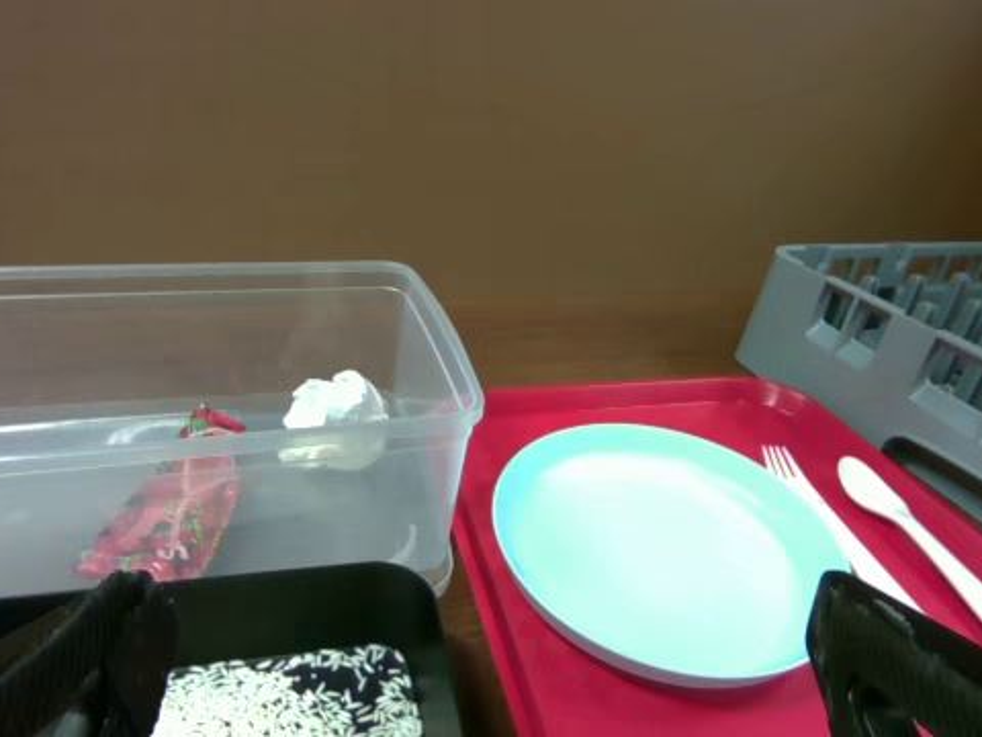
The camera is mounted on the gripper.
distance, fingertips to the light-blue plate located at <670, 553> (centimeters) = 28
